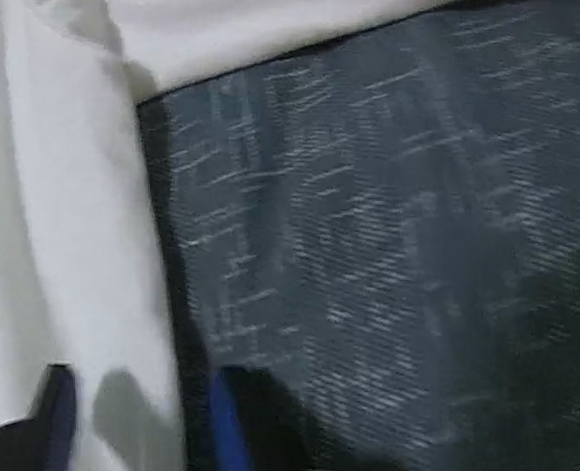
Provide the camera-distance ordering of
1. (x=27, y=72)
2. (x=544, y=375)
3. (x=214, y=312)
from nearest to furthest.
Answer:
1. (x=544, y=375)
2. (x=214, y=312)
3. (x=27, y=72)

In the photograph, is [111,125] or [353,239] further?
[111,125]

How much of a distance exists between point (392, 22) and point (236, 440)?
0.097 metres

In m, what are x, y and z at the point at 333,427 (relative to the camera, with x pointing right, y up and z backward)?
(0.009, -0.035, -0.096)

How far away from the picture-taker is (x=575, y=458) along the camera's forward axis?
8.3cm

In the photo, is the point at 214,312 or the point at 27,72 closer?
the point at 214,312

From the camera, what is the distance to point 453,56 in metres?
0.112

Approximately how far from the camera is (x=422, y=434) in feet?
0.296

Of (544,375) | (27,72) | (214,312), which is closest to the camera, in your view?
(544,375)

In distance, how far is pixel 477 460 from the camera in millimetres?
89

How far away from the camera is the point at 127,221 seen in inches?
4.67

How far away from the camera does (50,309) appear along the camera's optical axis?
122mm

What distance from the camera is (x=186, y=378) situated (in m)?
0.108

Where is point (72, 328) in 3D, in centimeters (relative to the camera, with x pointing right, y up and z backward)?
(-5.0, -2.2, -11.6)

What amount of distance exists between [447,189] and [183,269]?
59 mm

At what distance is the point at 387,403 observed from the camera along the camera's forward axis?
3.71 inches

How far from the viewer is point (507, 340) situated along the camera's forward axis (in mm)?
94

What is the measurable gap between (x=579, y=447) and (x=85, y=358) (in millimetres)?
106

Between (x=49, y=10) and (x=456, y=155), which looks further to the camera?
(x=49, y=10)

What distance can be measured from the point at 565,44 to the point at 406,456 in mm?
92

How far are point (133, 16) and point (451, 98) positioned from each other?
88mm

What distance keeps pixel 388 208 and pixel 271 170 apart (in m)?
0.028

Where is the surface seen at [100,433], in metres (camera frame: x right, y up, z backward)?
(-0.039, -0.043, -0.104)
